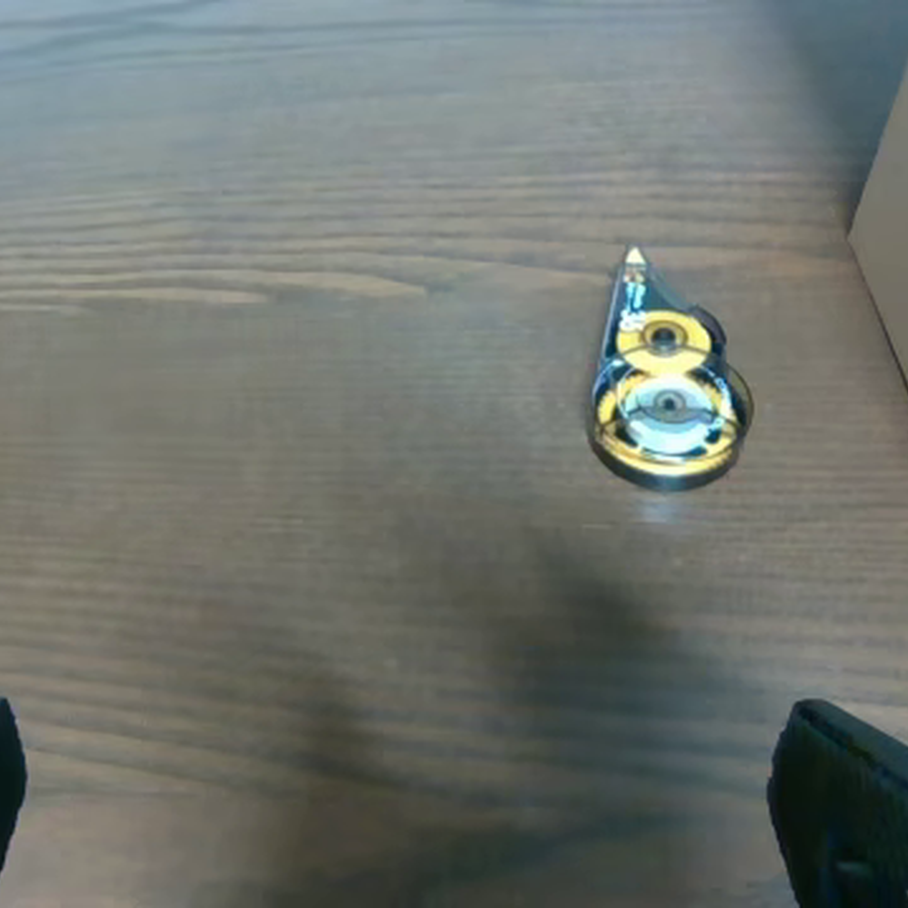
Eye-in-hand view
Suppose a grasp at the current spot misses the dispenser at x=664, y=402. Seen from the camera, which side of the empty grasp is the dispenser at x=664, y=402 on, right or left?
right

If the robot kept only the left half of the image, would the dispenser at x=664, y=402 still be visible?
no

